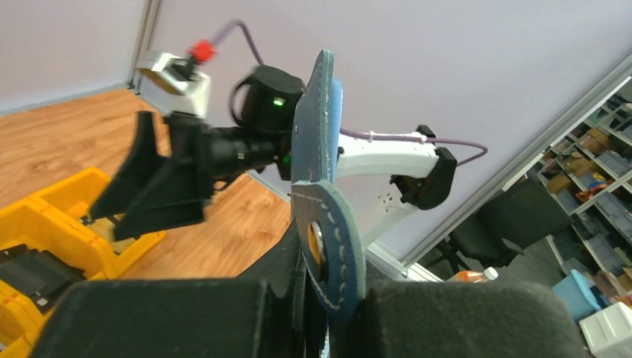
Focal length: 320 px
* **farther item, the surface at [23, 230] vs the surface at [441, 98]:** surface at [441, 98]
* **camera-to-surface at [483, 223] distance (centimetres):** 256.4
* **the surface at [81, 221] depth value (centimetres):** 58.5
